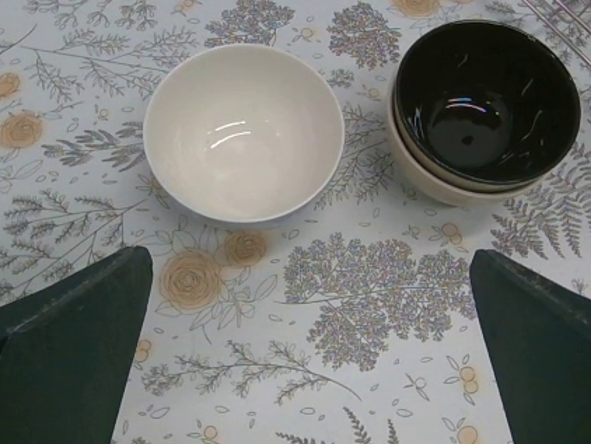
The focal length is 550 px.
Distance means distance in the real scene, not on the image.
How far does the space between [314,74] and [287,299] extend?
0.469 feet

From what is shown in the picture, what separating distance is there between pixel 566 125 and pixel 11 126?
1.196 ft

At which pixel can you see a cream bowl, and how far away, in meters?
(242, 132), 0.369 meters

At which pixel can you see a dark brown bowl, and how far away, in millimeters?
(488, 107), 362 millimeters

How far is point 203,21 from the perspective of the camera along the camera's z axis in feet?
1.377

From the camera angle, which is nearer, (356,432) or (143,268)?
(143,268)

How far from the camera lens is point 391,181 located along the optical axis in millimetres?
388

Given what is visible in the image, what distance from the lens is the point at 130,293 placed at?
138 millimetres

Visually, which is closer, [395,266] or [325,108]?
[325,108]

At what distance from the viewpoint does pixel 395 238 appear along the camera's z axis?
1.230 feet

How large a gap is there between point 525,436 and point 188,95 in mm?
283

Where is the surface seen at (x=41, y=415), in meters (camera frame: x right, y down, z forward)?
(-0.043, 0.033, 0.095)

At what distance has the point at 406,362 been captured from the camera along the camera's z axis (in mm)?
350

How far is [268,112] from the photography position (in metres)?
0.364

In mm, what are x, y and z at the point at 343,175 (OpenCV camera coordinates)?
(34, -33, 386)

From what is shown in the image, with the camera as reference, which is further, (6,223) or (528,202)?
(528,202)

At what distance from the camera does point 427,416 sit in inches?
13.40

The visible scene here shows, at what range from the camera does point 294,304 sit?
35.7 cm

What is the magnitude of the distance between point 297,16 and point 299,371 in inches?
10.56
